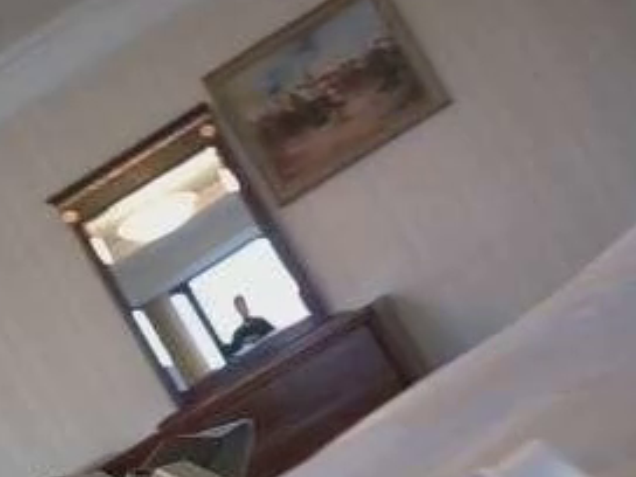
Estimate how far from the lens the spot at pixel (220, 129) is.
Answer:
12.0 ft
Depth estimate for the spot at pixel (408, 188), please.
Answer:
11.7 ft
Camera distance of the spot at pixel (249, 393)?
Answer:
10.5 ft
Find the distance between the spot at pixel (450, 209) and the camera.
Answer:
11.6 ft
How far back from the lens is the spot at pixel (5, 253)?
Answer:
12.5 ft
camera to the spot at pixel (389, 356) distance pls
Answer:
10.2 ft
